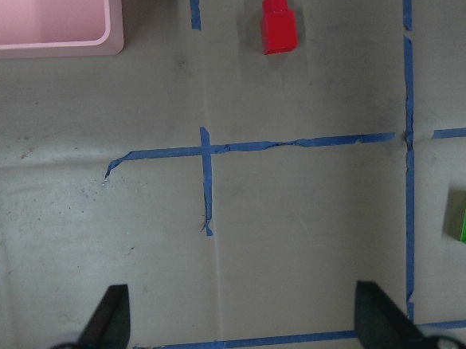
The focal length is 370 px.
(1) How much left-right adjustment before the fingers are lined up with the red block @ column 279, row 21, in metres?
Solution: 0.056 metres to the right
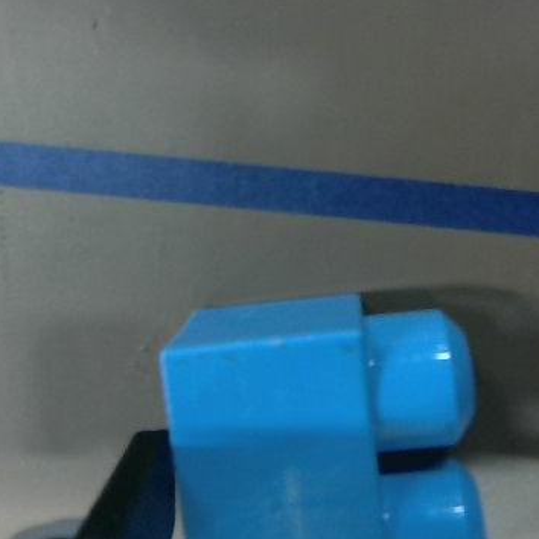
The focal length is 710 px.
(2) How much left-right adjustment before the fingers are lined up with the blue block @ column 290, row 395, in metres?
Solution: 0.021 metres to the left
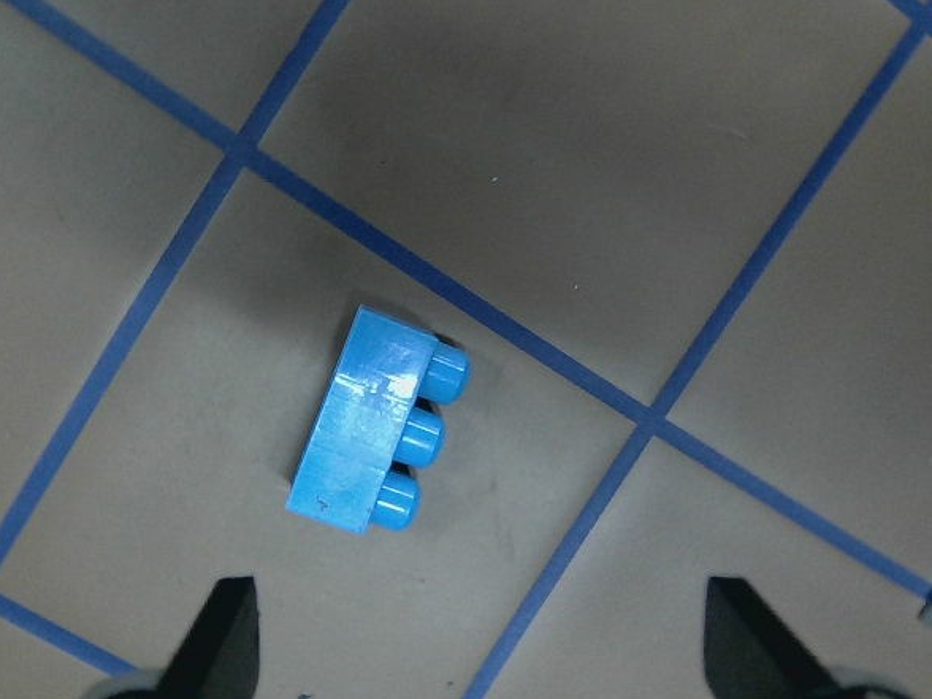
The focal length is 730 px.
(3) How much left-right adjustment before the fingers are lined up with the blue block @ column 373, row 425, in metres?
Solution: 0.038 metres to the left
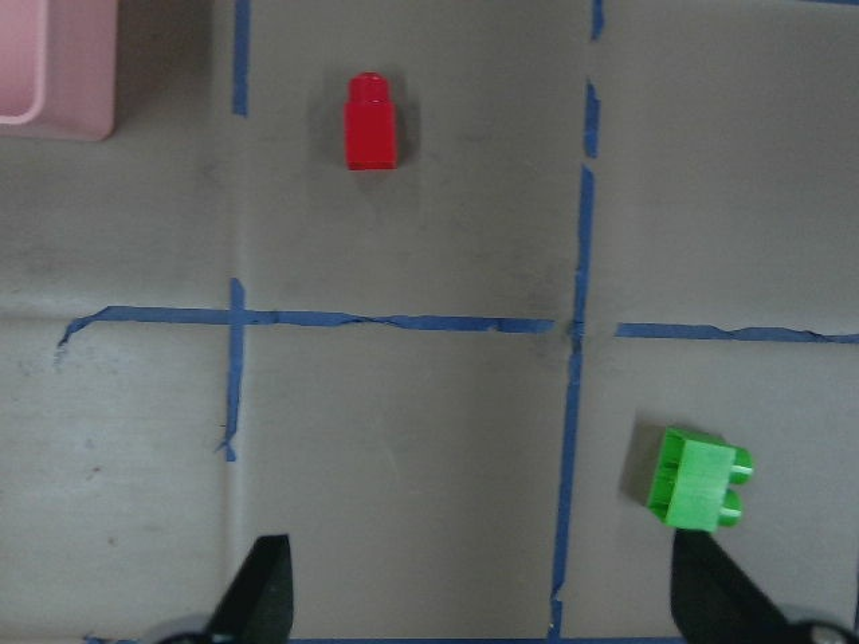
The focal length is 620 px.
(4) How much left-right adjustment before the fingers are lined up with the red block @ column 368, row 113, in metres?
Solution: 0.052 metres to the left
